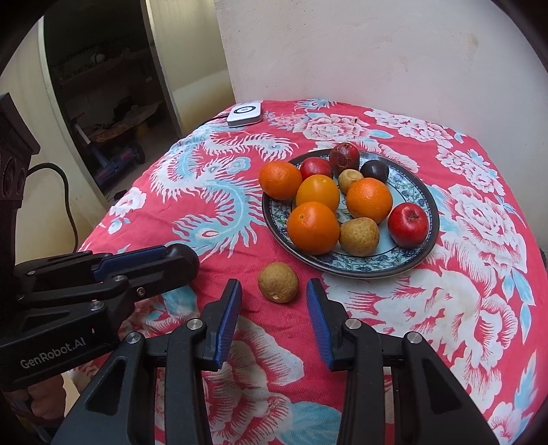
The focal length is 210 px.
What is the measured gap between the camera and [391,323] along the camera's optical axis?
0.338 feet

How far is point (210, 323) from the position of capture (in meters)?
0.079

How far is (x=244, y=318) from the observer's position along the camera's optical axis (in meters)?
0.119

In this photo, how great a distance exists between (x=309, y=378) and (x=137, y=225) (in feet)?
0.697

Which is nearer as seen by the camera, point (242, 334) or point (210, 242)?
point (242, 334)

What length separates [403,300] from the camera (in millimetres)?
109

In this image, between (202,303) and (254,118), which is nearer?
(202,303)

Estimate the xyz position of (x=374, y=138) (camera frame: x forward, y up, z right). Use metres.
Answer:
(0.251, 0.128, 0.140)

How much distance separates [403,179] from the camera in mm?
171

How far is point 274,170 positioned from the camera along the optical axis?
153 mm

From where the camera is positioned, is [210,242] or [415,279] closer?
[415,279]

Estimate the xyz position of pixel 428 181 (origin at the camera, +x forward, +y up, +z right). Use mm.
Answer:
(181, 54, 169)

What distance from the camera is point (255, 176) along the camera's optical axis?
215 mm

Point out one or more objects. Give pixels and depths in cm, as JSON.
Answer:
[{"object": "red apple", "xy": [408, 224], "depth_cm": 11.5}, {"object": "blue patterned plate", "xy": [363, 266], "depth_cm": 12.4}]

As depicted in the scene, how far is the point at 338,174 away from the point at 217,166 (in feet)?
0.467

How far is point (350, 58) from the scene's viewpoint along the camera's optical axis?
271 mm

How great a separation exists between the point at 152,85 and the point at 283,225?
10.457 ft

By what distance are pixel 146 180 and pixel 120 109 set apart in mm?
3344
